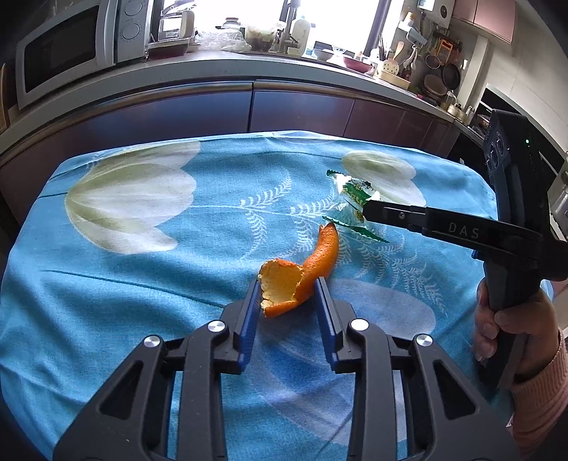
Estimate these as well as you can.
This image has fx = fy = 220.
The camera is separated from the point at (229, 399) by 9 centimeters.
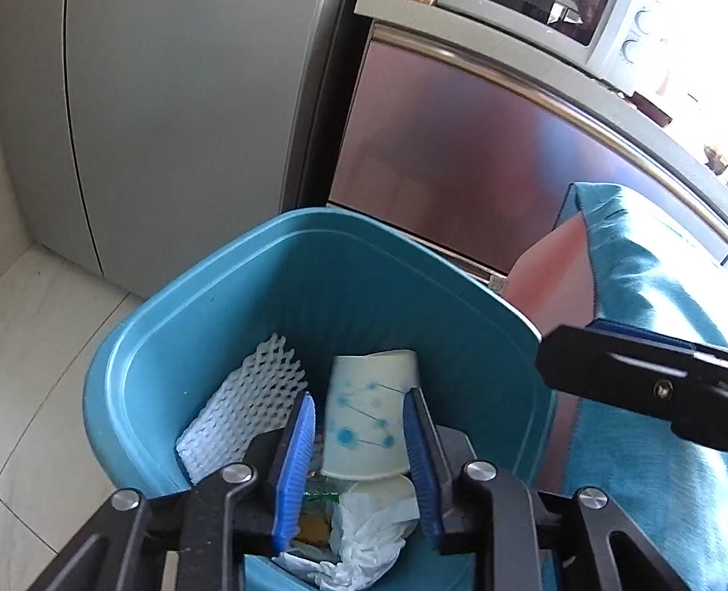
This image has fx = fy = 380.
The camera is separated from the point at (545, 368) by 9 centimeters.
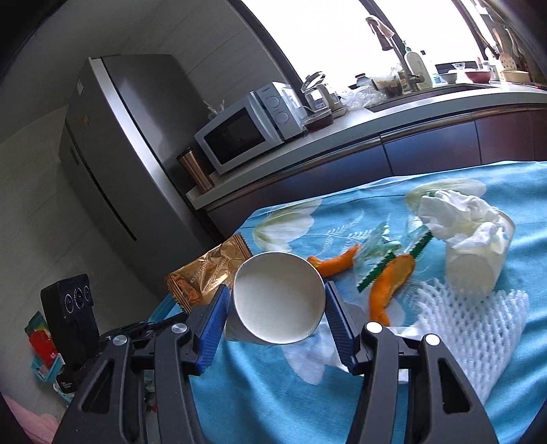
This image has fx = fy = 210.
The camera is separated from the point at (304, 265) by 12 centimeters.
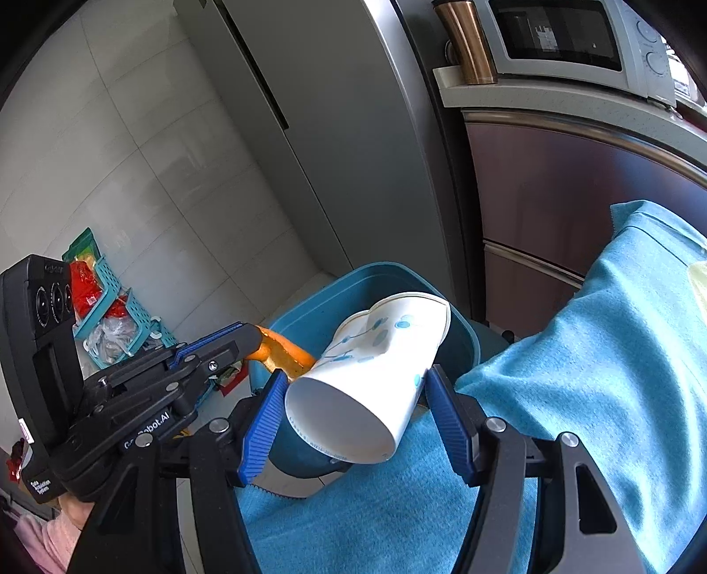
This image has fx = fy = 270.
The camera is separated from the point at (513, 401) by 11 centimeters.
